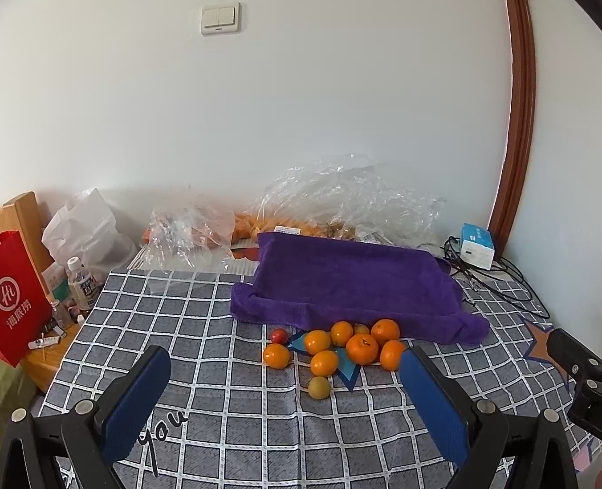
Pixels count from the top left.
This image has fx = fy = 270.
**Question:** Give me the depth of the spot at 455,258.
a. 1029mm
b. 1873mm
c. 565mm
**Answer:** c. 565mm

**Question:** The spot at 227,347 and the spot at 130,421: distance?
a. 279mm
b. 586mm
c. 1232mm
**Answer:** a. 279mm

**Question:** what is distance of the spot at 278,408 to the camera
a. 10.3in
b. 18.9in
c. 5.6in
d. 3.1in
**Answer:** a. 10.3in

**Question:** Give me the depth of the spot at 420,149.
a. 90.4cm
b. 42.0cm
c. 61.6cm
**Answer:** c. 61.6cm

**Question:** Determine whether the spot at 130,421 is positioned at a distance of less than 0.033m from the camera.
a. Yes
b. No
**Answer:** b. No

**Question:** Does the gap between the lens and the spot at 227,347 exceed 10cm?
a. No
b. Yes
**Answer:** b. Yes

